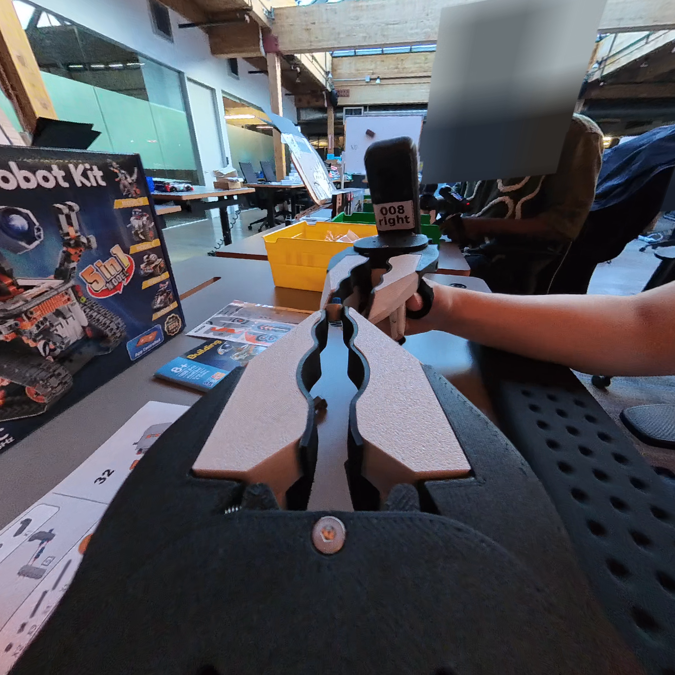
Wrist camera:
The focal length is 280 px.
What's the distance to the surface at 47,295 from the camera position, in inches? 9.9 in or so.
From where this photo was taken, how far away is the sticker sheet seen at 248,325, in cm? Around 44.0 cm.
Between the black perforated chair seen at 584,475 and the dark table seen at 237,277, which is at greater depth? The dark table sits farther back.
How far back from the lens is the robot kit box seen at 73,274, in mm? Its depth is about 268 mm.
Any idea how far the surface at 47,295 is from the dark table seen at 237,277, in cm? Approximately 40.3 cm.
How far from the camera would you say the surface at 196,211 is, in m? Maybe 2.308 m.
